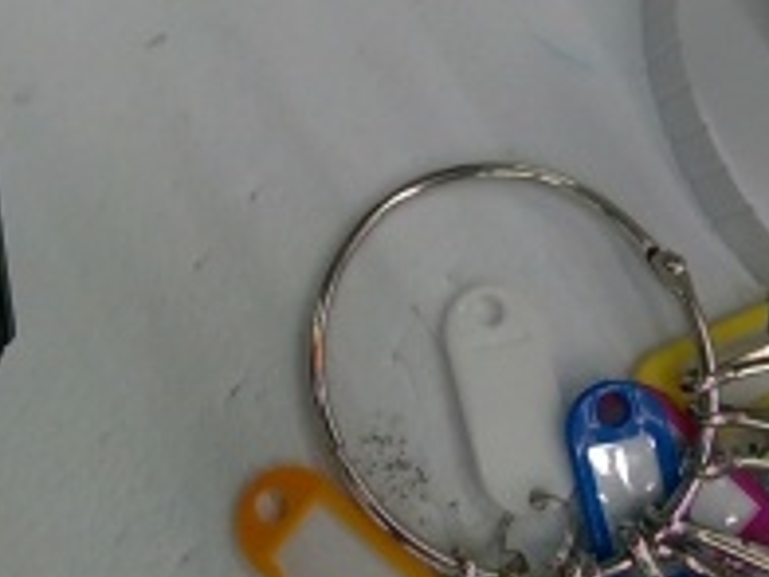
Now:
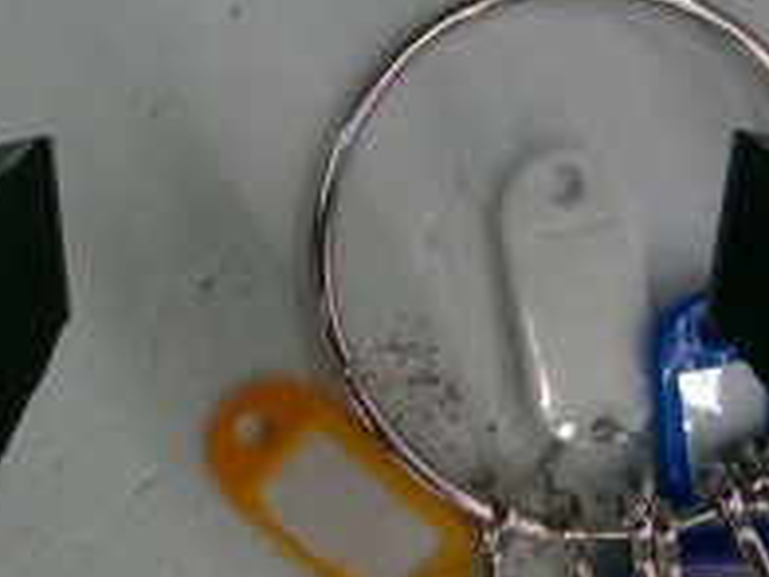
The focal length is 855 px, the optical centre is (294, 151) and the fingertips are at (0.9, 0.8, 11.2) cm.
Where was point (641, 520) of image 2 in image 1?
[572, 570]
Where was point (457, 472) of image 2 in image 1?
[429, 541]
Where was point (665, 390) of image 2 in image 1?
[579, 462]
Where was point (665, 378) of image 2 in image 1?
[578, 453]
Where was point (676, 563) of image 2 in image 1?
out of view
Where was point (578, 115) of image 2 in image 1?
[495, 262]
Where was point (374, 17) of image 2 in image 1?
[347, 197]
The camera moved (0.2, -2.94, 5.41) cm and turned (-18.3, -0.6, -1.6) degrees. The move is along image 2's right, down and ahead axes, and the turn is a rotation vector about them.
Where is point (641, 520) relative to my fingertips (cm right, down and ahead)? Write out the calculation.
Same point in image 1: (572, 570)
Lens distortion: small
Without the rotation = (572, 570) rotated by (18.3, 0.6, 1.6) degrees = (548, 276)
Parallax in y = 276 - 520 = -244 px
Pixels from centre = 276 - 151 = 125 px
Depth = (focal length · move down - pixels from centre · move ahead) / parallax = (855 · (-2.94) - 125 · 5.41) / (-244) = (-2513.7 - 676.25) / (-244) = -3189.95 / (-244) = 13.1 cm
Right of the camera = (x - centre x) · depth / focal length = (641 - 294) · 13.1 / 855 = 5.3 cm
Down from the camera = (y - centre y) · depth / focal length = (520 - 151) · 13.1 / 855 = 5.7 cm
Offset = (right, down, depth) - fingertips = (5.3, 5.7, 13.1) - (0.9, 0.8, 11.2) = (4.4, 4.9, 1.9) cm
Between the fingers? no
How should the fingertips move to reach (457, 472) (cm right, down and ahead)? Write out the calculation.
Same point in image 1: (429, 541)
Lens distortion: small
Without the rotation = (429, 541) rotated by (18.3, 0.6, 1.6) degrees = (420, 248)
Parallax in y = 248 - 472 = -224 px
Pixels from centre = 248 - 151 = 97 px
Depth = (focal length · move down - pixels from centre · move ahead) / parallax = (855 · (-2.94) - 97 · 5.41) / (-224) = (-2513.7 - 524.77) / (-224) = -3038.47 / (-224) = 13.6 cm
Right of the camera = (x - centre x) · depth / focal length = (457 - 294) · 13.6 / 855 = 2.6 cm
Down from the camera = (y - centre y) · depth / focal length = (472 - 151) · 13.6 / 855 = 5.1 cm
Offset = (right, down, depth) - fingertips = (2.6, 5.1, 13.6) - (0.9, 0.8, 11.2) = (1.7, 4.3, 2.4) cm
Between the fingers? no
